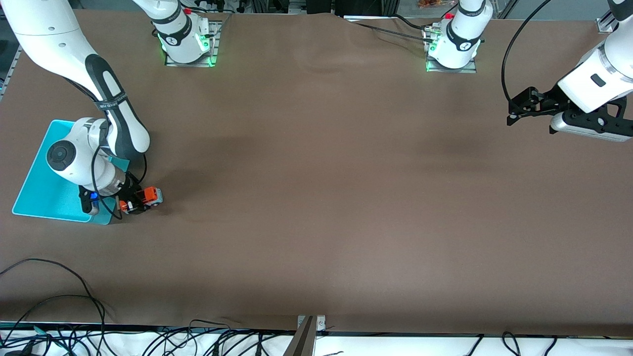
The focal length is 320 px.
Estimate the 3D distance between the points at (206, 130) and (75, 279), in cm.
62.3
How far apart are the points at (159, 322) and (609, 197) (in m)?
1.509
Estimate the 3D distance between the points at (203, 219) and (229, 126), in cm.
34.5
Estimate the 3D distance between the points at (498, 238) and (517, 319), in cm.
24.1
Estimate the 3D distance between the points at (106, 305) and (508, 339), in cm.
120.3
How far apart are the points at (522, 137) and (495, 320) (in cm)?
63.8
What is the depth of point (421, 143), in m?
1.149
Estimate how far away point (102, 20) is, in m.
1.320
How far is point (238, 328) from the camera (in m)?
0.964
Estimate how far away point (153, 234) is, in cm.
104.4
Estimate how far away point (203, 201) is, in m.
1.080
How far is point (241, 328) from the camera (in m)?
0.965
